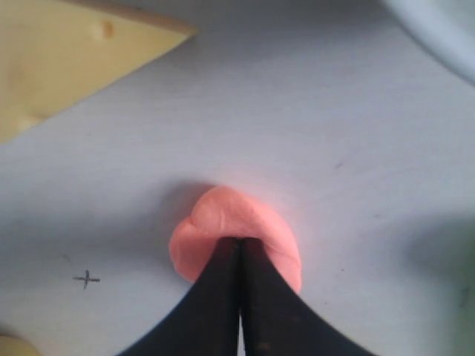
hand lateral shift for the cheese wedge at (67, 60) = left by 4.0 cm
